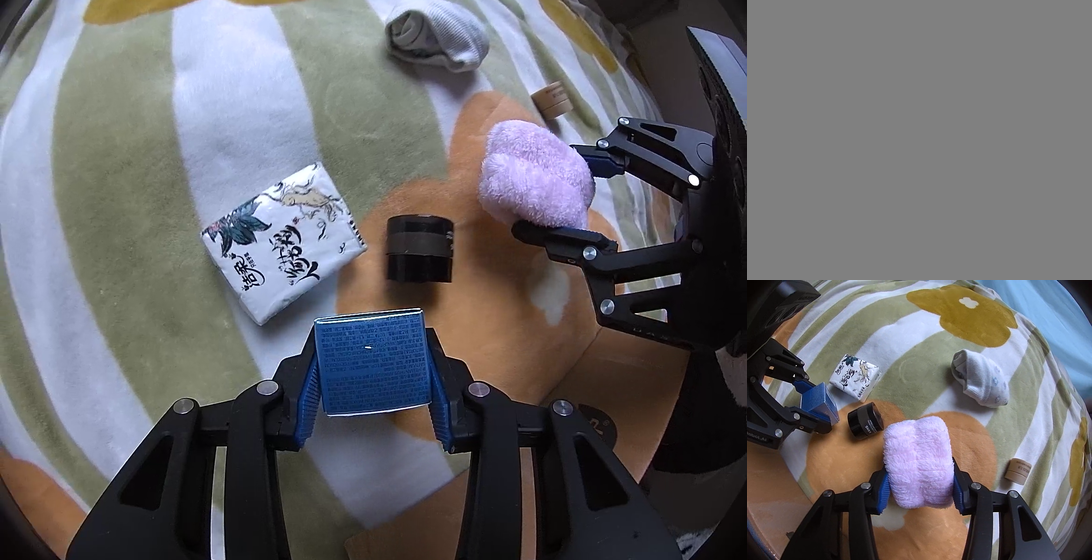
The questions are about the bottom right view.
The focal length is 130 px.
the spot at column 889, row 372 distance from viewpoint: 16.1 centimeters
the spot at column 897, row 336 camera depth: 16.9 centimeters
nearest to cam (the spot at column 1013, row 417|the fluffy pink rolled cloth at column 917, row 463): the fluffy pink rolled cloth at column 917, row 463
